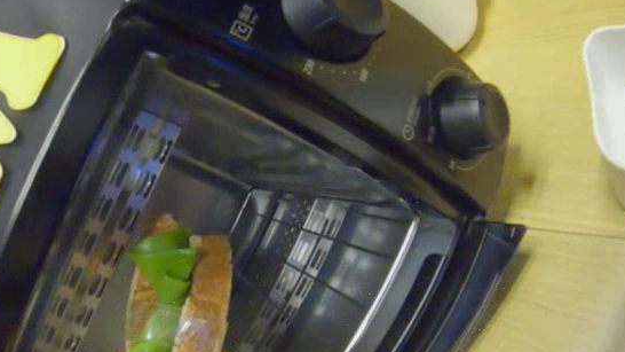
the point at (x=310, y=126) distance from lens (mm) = 124
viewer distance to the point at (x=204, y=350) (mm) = 112
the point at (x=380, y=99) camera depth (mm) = 124
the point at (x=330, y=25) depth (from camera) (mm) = 99
